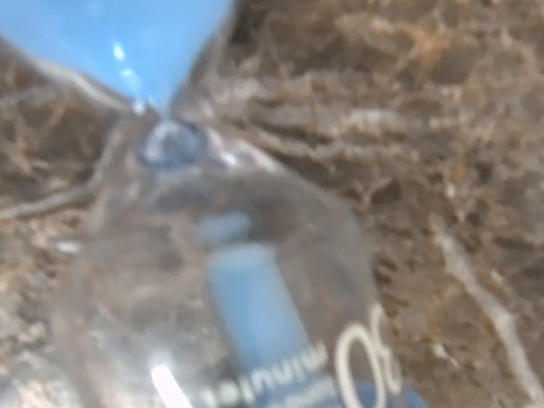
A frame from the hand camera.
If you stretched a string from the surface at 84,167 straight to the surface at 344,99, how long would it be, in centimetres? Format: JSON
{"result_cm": 4.1}
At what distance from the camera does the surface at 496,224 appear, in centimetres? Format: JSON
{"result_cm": 8.2}
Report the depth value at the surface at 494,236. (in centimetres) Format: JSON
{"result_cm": 8.2}
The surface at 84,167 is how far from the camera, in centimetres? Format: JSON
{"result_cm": 8.8}
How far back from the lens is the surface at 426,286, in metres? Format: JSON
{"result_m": 0.084}
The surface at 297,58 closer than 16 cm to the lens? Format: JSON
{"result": true}
